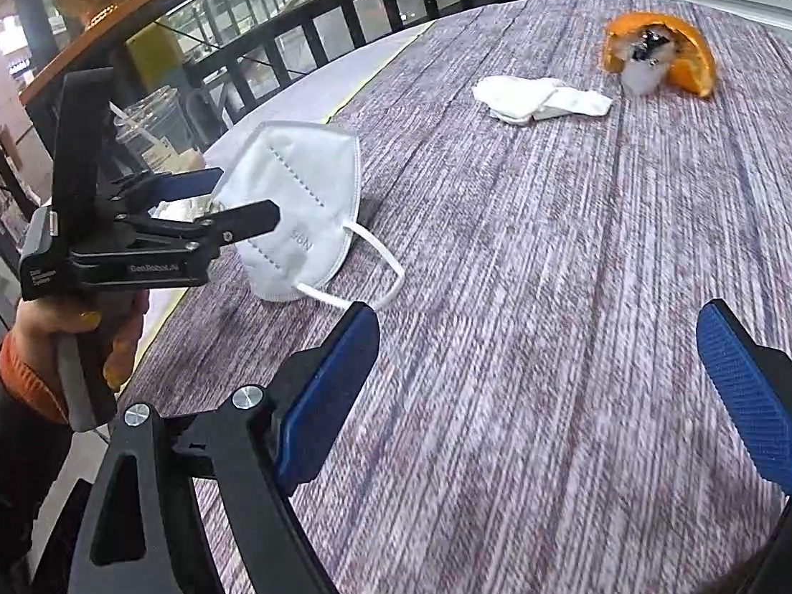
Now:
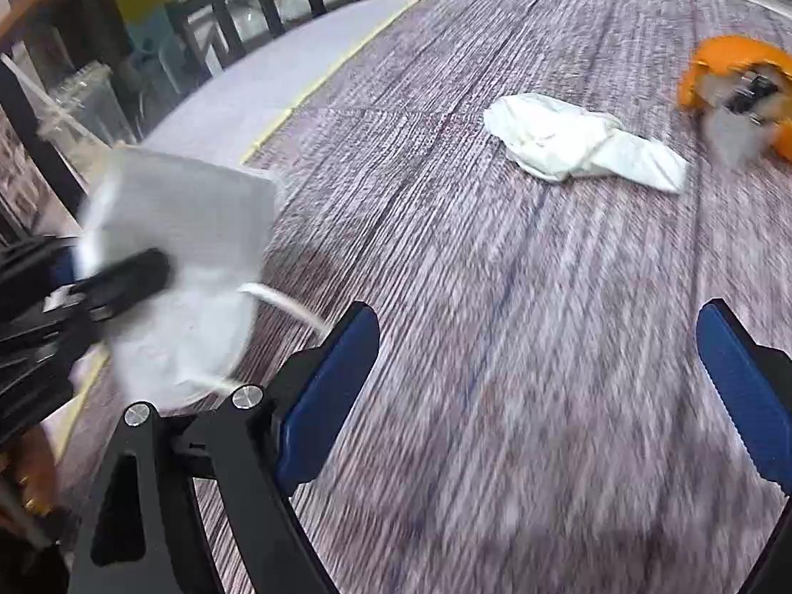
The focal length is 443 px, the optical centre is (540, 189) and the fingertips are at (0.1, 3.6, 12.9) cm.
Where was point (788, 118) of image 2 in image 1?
[677, 58]
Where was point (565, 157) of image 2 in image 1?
[527, 105]
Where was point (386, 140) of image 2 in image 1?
[406, 122]
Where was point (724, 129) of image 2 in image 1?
[633, 73]
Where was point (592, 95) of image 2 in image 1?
[549, 76]
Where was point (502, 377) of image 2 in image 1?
[492, 223]
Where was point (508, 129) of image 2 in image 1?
[488, 94]
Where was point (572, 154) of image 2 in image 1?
[532, 103]
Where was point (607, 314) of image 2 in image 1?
[558, 182]
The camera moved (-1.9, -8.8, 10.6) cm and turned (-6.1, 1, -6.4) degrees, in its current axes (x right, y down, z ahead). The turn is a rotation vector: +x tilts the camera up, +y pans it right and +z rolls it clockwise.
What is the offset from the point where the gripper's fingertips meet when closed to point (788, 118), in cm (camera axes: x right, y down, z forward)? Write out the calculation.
Match in image 1: (677, 58)
Lens distortion: too large to triangulate
Estimated depth ≈ 21.4 cm
Right of the camera ≈ 13.6 cm
Down from the camera ≈ -4.0 cm
Offset = (right, down, depth) - fingertips = (13.6, -4.0, 21.4) - (0.1, 3.6, 12.9) = (13.5, -7.6, 8.5) cm
Between the fingers? no
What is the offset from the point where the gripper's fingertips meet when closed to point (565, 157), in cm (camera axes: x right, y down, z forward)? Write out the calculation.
Match in image 1: (527, 105)
Lens distortion: small
Corrected for the turn = (527, 105) rotated by (6.1, -1, 6.4) degrees = (531, 54)
Disparity in y = 54 - 157 = -103 px
Pixels from centre = 54 - 189 = -135 px
Depth = (focal length × move down - pixels from centre × move ahead) / disparity = (443 × (-8.8) - (-135) × 10.6) / (-103) = (-3898.4 - (-1431)) / (-103) = -2467.4 / (-103) = 24.0 cm
Right of the camera = (x - centre x) × depth / focal length = (565 - 540) × 24.0 / 443 = 1.4 cm
Down from the camera = (y - centre y) × depth / focal length = (157 - 189) × 24.0 / 443 = -1.7 cm
Offset = (right, down, depth) - fingertips = (1.4, -1.7, 24.0) - (0.1, 3.6, 12.9) = (1.3, -5.3, 11.1) cm
Between the fingers? no
